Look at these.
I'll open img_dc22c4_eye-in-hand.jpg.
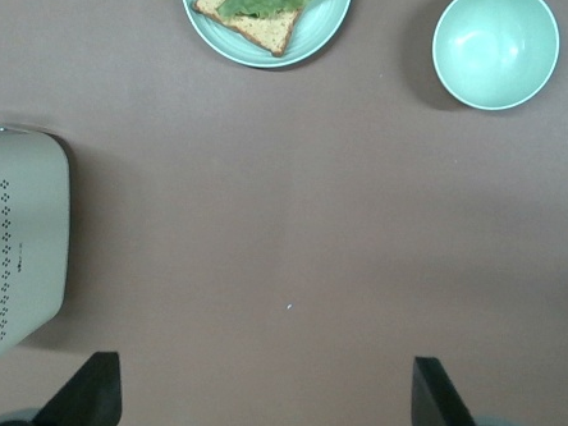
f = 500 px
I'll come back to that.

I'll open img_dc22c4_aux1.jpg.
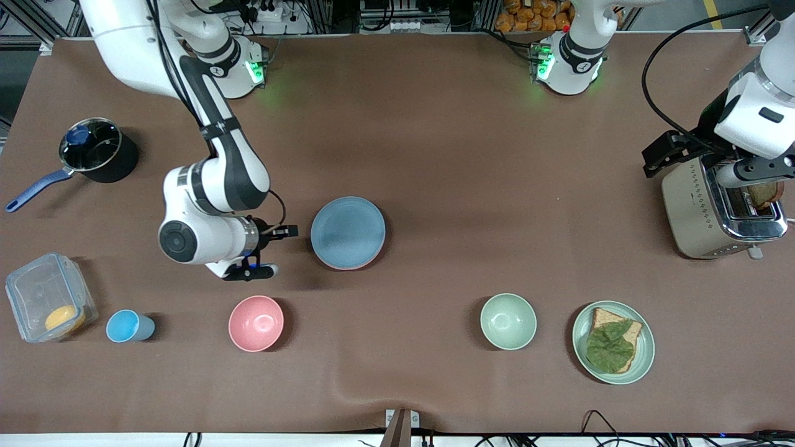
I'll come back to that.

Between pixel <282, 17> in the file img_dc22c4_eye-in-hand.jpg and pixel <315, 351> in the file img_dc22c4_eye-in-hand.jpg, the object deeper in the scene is pixel <315, 351> in the file img_dc22c4_eye-in-hand.jpg.
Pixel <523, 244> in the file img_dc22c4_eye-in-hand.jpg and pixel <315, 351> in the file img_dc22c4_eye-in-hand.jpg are 29.6 centimeters apart.
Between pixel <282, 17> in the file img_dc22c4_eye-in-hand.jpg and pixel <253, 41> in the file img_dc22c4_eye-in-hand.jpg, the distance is 4.2 centimeters.
